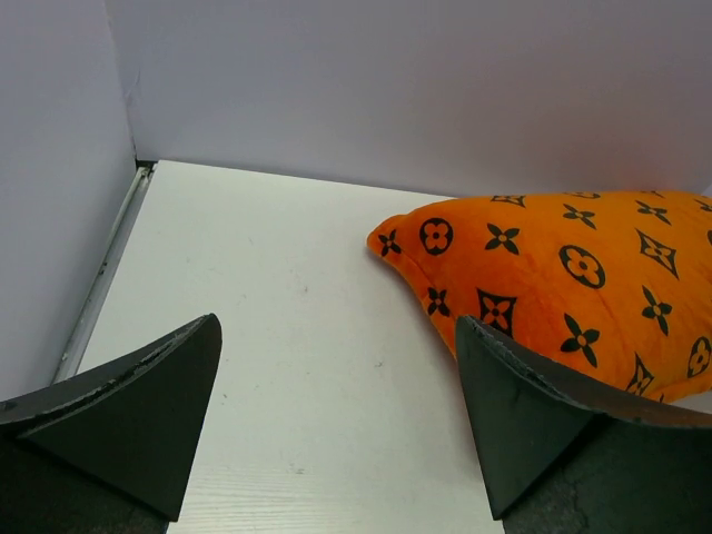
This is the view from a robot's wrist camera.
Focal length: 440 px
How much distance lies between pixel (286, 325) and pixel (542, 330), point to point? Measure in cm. 34.8 centimeters
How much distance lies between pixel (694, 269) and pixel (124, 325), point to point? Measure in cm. 77.7 centimeters
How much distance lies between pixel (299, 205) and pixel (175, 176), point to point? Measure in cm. 23.5 centimeters
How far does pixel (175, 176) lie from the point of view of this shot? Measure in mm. 803 millimeters
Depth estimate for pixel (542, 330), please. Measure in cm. 51.3 centimeters
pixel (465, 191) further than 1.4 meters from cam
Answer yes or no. no
